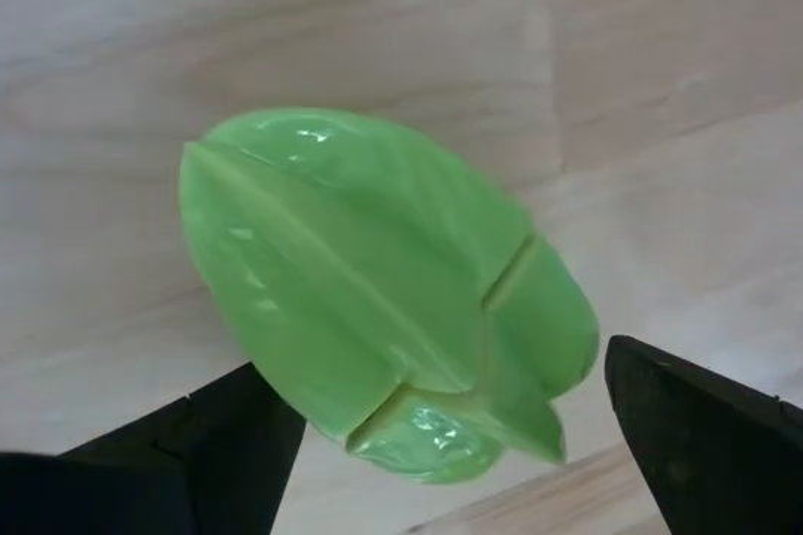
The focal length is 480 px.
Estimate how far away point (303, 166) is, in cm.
7.8
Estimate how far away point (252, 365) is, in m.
0.09
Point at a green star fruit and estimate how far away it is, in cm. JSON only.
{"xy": [402, 301], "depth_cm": 7.9}
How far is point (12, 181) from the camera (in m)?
0.09
